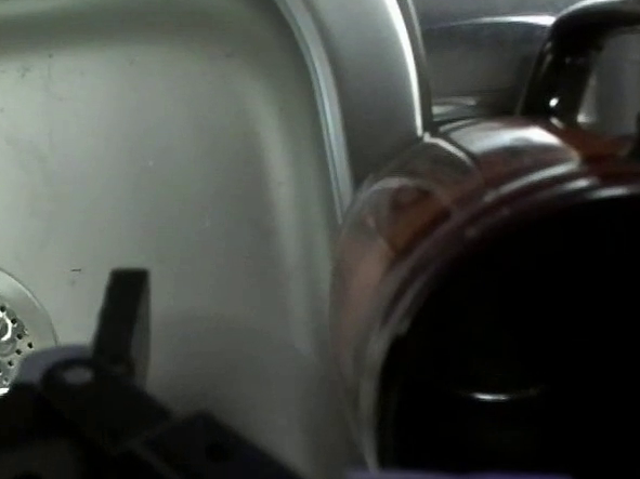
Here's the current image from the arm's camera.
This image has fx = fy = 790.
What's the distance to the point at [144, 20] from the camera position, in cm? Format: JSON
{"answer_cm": 38}

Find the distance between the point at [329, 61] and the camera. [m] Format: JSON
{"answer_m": 0.24}

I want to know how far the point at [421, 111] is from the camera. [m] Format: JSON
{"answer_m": 0.24}

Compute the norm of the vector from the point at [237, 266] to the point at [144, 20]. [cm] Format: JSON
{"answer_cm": 13}

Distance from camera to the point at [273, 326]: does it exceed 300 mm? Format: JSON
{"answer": true}

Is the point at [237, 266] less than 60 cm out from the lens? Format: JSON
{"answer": true}

